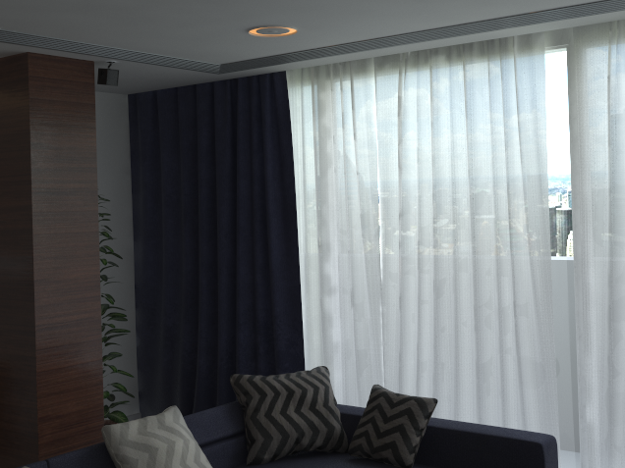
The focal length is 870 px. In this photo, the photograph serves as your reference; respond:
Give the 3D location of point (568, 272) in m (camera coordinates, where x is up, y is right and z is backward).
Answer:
(-0.21, 1.41, -4.81)

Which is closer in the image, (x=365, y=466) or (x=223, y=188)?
(x=365, y=466)

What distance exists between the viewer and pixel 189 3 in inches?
147

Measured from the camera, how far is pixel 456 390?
5.13 metres

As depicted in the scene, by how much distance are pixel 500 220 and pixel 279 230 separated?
158 cm

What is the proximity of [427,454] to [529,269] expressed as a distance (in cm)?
117

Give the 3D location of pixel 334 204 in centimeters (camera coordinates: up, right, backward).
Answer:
(19, 14, -567)

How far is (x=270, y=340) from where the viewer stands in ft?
19.6

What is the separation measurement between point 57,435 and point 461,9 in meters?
3.17

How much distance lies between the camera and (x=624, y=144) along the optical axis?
446cm

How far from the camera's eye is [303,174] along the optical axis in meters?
5.75

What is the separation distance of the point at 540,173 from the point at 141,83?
2891 millimetres

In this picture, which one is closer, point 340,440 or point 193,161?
point 340,440

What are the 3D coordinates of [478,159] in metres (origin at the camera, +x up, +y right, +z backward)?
(0.43, 0.95, -4.98)

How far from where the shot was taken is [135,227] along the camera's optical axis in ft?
21.9

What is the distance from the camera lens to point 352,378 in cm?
563

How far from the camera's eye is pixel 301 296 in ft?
18.9

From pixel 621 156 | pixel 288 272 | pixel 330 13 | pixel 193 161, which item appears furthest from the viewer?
pixel 193 161

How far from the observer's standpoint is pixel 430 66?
511 cm

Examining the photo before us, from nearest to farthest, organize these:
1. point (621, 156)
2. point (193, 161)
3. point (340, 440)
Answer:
point (621, 156) < point (340, 440) < point (193, 161)

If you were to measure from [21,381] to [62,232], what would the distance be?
2.82 ft

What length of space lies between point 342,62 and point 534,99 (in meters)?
1.32

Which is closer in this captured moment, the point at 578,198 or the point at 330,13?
the point at 330,13
